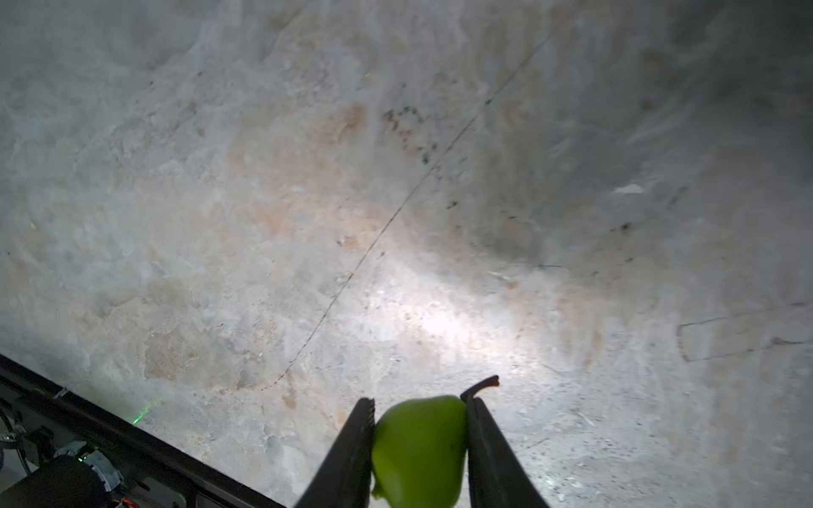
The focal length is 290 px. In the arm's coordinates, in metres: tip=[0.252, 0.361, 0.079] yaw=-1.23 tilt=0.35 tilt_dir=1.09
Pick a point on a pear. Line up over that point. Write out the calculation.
Pear: at (419, 434)
Spot straight below the gripper: (414, 413)
Gap right in the image ≈ 0.004 m
Gap up in the image ≈ 0.002 m
Image right, in the arm's axes = (cos(yaw), sin(yaw)) = (cos(-1.23), sin(-1.23)) = (0.334, -0.942)
Image up, in the arm's axes = (-sin(yaw), cos(yaw)) = (0.942, 0.334)
Move = gap right × image right + gap up × image up = 0.004 × (0.334, -0.942) + 0.002 × (0.942, 0.334) = (0.003, -0.003) m
New position = tip + move = (0.252, 0.361) + (0.003, -0.003) = (0.255, 0.358) m
Length of the move = √(0.003² + (-0.003)²) = 0.004 m
Lined up to begin with (within 0.02 m)? 0.004 < 0.02, so yes
